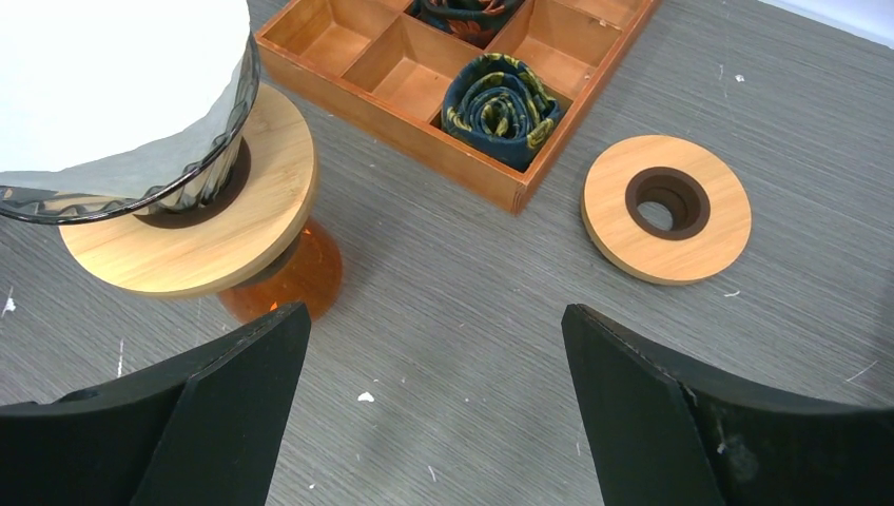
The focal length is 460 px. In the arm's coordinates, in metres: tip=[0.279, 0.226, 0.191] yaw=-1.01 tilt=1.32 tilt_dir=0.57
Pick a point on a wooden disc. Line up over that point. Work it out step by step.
Wooden disc: at (659, 169)
Spot straight below the gripper: (442, 397)
Gap right in the picture ≈ 0.164 m
Gap up in the picture ≈ 0.160 m
Picture right, in the arm's axes = (cos(yaw), sin(yaw)) = (cos(-1.01), sin(-1.01)) = (0.532, -0.847)
Picture up, in the arm's axes = (-sin(yaw), cos(yaw)) = (0.847, 0.532)
Move = gap right · picture right + gap up · picture up = 0.164 · (0.532, -0.847) + 0.160 · (0.847, 0.532) = (0.223, -0.054) m
Target = tip + move = (0.279, 0.226) + (0.223, -0.054) = (0.502, 0.172) m
Length of the move = √(0.223² + (-0.054)²) = 0.229 m
Lined up before moving (within 0.02 m)? 0.229 ≥ 0.02, so no
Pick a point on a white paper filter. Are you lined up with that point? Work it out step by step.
White paper filter: at (119, 69)
Spot straight below the gripper: (442, 397)
Gap right in the picture ≈ -0.096 m
Gap up in the picture ≈ 0.066 m
Picture right, in the arm's axes = (cos(yaw), sin(yaw)) = (cos(-1.01), sin(-1.01)) = (0.532, -0.847)
Picture up, in the arm's axes = (-sin(yaw), cos(yaw)) = (0.847, 0.532)
Move = gap right · picture right + gap up · picture up = -0.096 · (0.532, -0.847) + 0.066 · (0.847, 0.532) = (0.005, 0.116) m
Target = tip + move = (0.279, 0.226) + (0.005, 0.116) = (0.284, 0.342) m
Length of the move = √(0.005² + 0.116²) = 0.116 m
Lined up (within 0.02 m)? 0.116 ≥ 0.02, so no
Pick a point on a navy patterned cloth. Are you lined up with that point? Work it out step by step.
Navy patterned cloth: at (501, 113)
Spot straight below the gripper: (442, 397)
Gap right in the picture ≈ 0.048 m
Gap up in the picture ≈ 0.207 m
Picture right, in the arm's axes = (cos(yaw), sin(yaw)) = (cos(-1.01), sin(-1.01)) = (0.532, -0.847)
Picture up, in the arm's axes = (-sin(yaw), cos(yaw)) = (0.847, 0.532)
Move = gap right · picture right + gap up · picture up = 0.048 · (0.532, -0.847) + 0.207 · (0.847, 0.532) = (0.201, 0.069) m
Target = tip + move = (0.279, 0.226) + (0.201, 0.069) = (0.480, 0.295) m
Length of the move = √(0.201² + 0.069²) = 0.213 m
Lined up (within 0.02 m)? 0.213 ≥ 0.02, so no
